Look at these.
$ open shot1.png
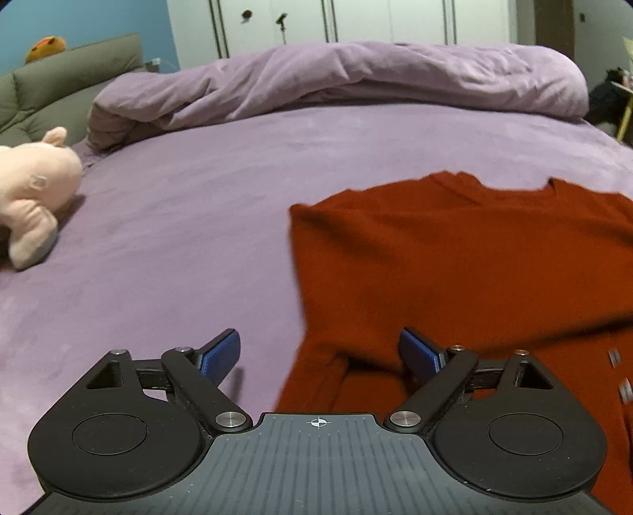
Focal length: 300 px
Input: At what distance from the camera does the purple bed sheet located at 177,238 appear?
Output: about 0.288 metres
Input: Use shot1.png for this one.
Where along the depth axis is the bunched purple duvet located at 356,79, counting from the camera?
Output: about 0.610 metres
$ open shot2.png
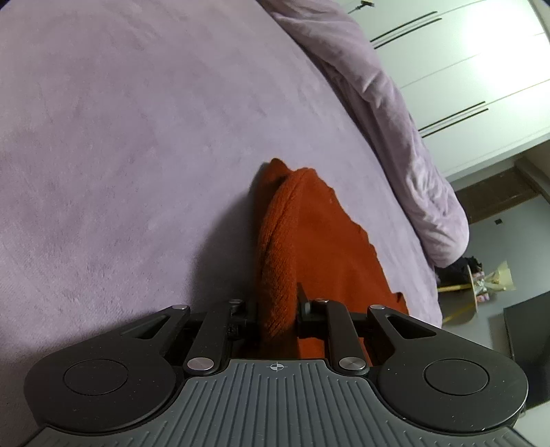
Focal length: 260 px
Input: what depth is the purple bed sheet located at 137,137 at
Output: about 0.136 metres
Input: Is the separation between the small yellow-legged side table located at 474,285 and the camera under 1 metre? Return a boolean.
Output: false
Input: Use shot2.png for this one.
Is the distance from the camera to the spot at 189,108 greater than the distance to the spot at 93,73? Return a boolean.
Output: true
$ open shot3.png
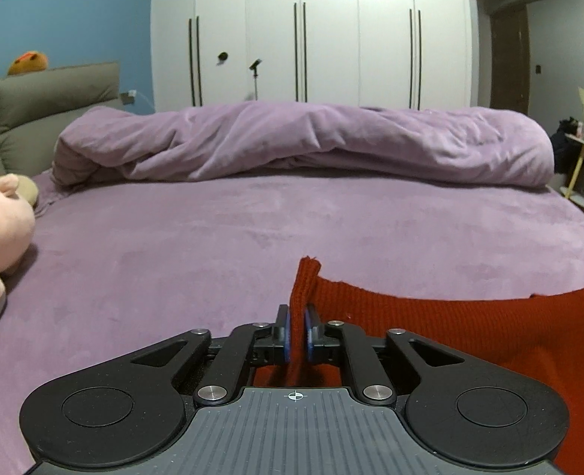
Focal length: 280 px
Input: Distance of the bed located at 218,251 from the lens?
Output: about 0.373 metres
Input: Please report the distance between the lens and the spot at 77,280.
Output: about 0.312 metres
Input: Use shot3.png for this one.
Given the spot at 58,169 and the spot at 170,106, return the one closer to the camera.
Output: the spot at 58,169
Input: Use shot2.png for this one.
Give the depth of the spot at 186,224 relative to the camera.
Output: about 0.147 metres
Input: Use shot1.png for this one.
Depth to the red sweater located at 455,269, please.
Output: about 0.184 metres
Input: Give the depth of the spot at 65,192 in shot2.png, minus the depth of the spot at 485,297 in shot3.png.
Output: -0.167 metres
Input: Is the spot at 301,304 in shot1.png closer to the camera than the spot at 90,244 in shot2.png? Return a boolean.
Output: false
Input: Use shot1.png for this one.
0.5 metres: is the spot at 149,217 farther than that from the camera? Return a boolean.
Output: false
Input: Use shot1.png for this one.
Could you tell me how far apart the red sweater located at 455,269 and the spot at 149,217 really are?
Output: about 0.352 metres
